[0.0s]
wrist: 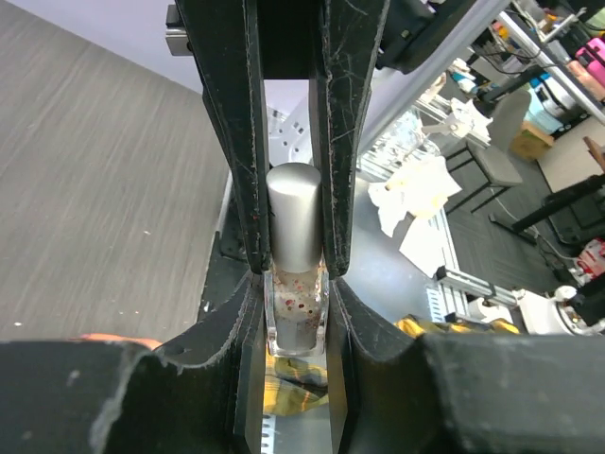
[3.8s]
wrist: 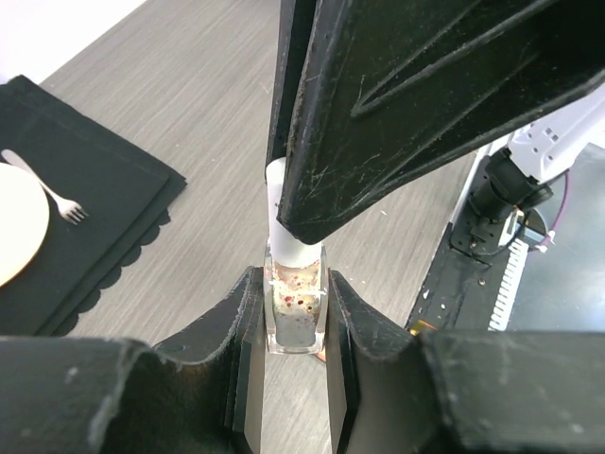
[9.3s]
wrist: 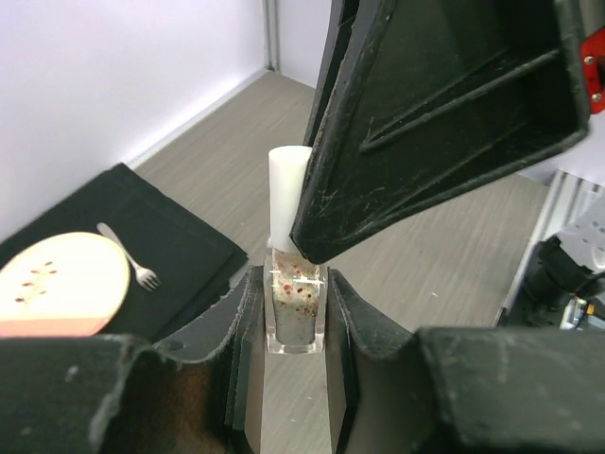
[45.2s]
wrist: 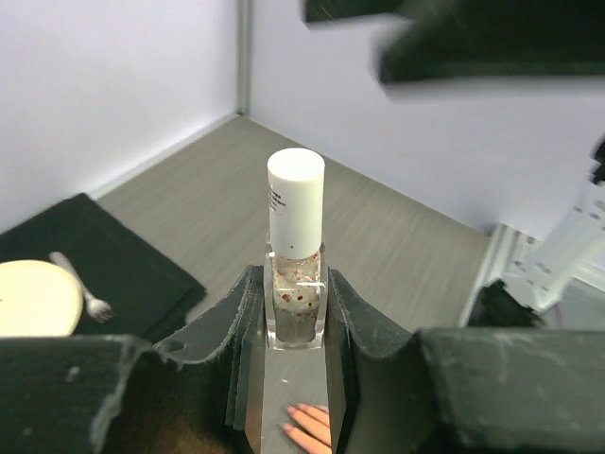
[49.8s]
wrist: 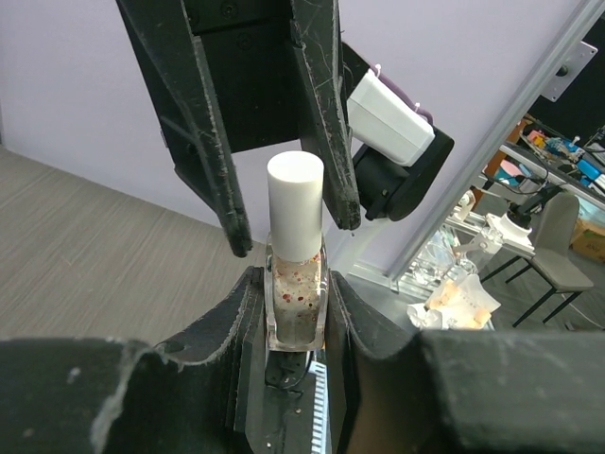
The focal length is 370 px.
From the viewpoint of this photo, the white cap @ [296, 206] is 0.10 meters away.
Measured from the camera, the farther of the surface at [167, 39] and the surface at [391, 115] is the surface at [391, 115].
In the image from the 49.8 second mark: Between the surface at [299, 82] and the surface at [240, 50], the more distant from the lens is the surface at [240, 50].
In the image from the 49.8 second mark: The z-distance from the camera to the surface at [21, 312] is 0.56 meters.
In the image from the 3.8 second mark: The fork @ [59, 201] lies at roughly 0.52 meters from the camera.
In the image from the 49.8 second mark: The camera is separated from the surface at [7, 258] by 0.62 meters.
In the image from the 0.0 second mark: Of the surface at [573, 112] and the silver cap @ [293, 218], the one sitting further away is the surface at [573, 112].
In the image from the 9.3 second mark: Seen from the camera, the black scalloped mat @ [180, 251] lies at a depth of 0.61 meters.
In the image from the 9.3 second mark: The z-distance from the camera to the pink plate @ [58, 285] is 0.57 meters.
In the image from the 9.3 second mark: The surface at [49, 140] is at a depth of 0.61 meters.
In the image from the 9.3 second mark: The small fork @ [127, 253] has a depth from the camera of 0.61 meters.
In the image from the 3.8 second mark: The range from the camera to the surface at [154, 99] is 0.62 meters.
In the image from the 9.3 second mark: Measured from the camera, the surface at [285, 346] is 0.13 meters away.
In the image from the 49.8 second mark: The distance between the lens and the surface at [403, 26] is 0.65 meters.
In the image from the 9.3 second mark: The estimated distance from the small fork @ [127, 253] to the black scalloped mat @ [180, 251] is 0.09 meters.
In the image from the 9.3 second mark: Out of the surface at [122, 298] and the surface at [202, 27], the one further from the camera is the surface at [202, 27].
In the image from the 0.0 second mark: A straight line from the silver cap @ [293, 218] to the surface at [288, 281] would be 0.02 meters long.
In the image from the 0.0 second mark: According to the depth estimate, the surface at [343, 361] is 0.08 meters from the camera.
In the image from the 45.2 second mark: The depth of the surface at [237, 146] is 0.91 meters.
